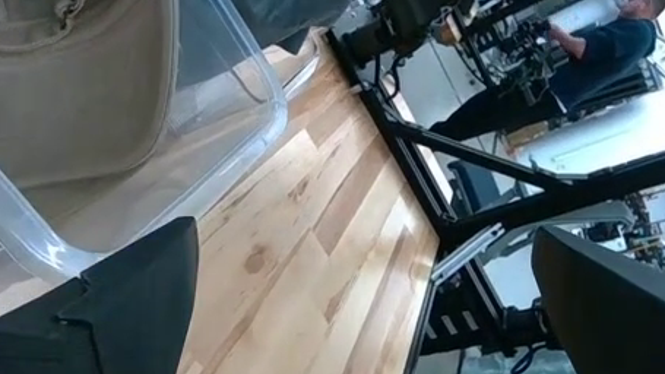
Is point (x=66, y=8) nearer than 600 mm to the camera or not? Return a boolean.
true
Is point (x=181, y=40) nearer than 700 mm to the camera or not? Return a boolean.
true
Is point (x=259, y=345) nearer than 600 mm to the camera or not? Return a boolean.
true
